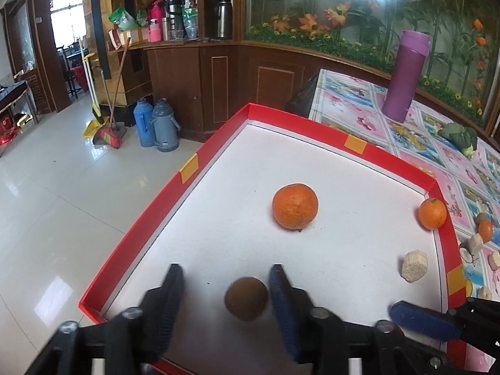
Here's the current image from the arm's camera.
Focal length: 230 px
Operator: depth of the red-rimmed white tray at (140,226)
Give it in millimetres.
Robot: 136 mm
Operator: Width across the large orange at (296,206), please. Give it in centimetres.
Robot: 3.5 cm
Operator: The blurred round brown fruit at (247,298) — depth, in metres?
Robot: 0.113 m
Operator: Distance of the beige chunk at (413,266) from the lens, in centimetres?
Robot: 13.0 cm
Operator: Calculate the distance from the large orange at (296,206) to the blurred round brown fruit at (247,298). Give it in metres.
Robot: 0.068 m
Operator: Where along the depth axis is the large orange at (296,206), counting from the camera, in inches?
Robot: 5.7 in
